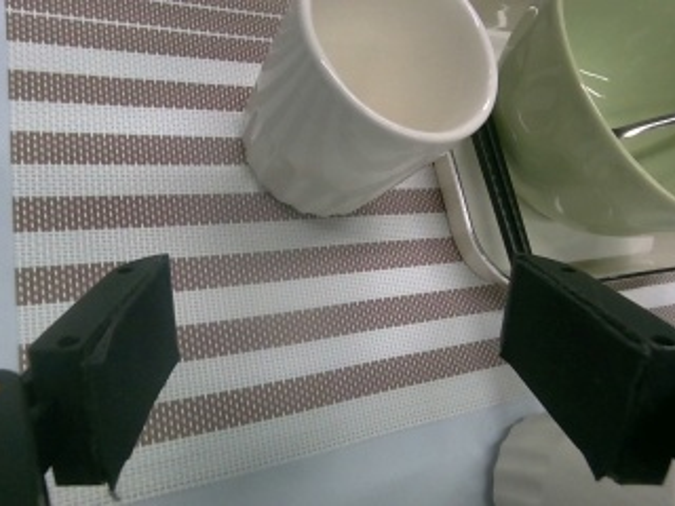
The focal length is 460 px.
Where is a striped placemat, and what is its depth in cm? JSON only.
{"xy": [340, 313], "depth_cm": 17.0}
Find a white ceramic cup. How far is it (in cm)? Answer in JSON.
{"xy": [374, 91], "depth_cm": 16.8}
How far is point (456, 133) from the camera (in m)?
0.12
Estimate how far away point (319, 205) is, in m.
0.16
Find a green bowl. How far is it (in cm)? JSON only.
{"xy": [612, 62], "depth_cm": 22.1}
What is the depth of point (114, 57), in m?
0.16
